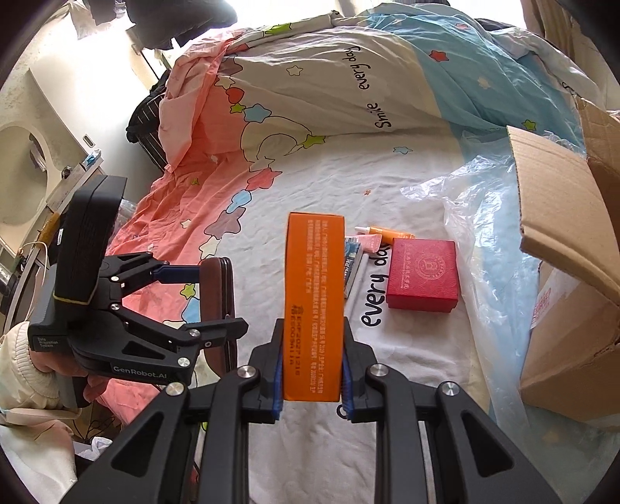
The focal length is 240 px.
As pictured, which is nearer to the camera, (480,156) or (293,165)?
(480,156)

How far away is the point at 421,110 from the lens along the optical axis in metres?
0.342

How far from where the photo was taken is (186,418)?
58 millimetres

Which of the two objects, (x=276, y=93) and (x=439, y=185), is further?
(x=276, y=93)

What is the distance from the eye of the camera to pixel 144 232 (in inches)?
21.69

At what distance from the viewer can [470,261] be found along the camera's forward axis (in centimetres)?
20.2

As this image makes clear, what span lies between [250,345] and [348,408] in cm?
21.5

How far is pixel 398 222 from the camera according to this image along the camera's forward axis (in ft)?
0.950

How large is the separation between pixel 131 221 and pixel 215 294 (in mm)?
622

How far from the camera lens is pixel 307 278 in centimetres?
8.9

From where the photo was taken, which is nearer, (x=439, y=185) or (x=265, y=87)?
(x=439, y=185)

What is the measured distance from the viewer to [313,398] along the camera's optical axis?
0.082 metres

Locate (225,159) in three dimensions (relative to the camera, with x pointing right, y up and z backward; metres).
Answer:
(-0.226, 0.282, -0.560)

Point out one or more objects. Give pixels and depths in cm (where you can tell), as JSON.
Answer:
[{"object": "cartoon-print duvet", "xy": [310, 70], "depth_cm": 36.2}, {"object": "open cardboard box", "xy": [562, 248]}, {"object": "flat orange box", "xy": [314, 299], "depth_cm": 8.8}]

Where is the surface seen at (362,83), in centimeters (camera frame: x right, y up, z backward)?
(9.7, 34.2, -34.2)

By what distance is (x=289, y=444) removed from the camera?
0.604 feet

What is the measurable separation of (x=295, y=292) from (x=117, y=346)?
0.111 m

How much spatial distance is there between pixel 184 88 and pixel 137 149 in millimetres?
689
